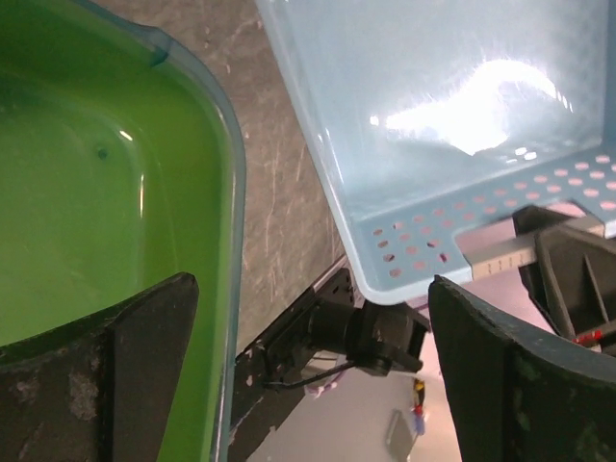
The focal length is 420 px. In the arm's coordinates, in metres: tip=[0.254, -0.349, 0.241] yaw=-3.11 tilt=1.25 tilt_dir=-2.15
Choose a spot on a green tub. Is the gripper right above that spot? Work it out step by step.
Green tub: pixel (84, 151)
Going straight down, the gripper lands at: (21, 259)
Gap right in the image ≈ 0.035 m
Gap up in the image ≈ 0.075 m
Image right, in the arm's axes = (cos(yaw), sin(yaw)) = (cos(-3.11), sin(-3.11)) = (-1.000, -0.032)
Image up, in the arm's axes = (-sin(yaw), cos(yaw)) = (0.032, -1.000)
Move = gap right * image right + gap up * image up = 0.035 * (-1.000, -0.032) + 0.075 * (0.032, -1.000) = (-0.033, -0.076) m
Target = tip + move = (0.254, -0.349) + (-0.033, -0.076) = (0.221, -0.425) m
Length of the move = sqrt((-0.033)^2 + (-0.076)^2) = 0.083 m
Lined up (within 0.02 m)? 0.083 >= 0.02, so no
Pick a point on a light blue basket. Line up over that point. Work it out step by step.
Light blue basket: pixel (483, 108)
Going straight down, the gripper lands at: (21, 259)
Gap right in the image ≈ 0.179 m
Gap up in the image ≈ 0.107 m
Image right, in the arm's axes = (cos(yaw), sin(yaw)) = (cos(-3.11), sin(-3.11)) = (-1.000, -0.032)
Image up, in the arm's axes = (-sin(yaw), cos(yaw)) = (0.032, -1.000)
Move = gap right * image right + gap up * image up = 0.179 * (-1.000, -0.032) + 0.107 * (0.032, -1.000) = (-0.176, -0.113) m
Target = tip + move = (0.254, -0.349) + (-0.176, -0.113) = (0.078, -0.462) m
Length of the move = sqrt((-0.176)^2 + (-0.113)^2) = 0.209 m
Lined up already (within 0.02 m)? 0.209 >= 0.02, so no
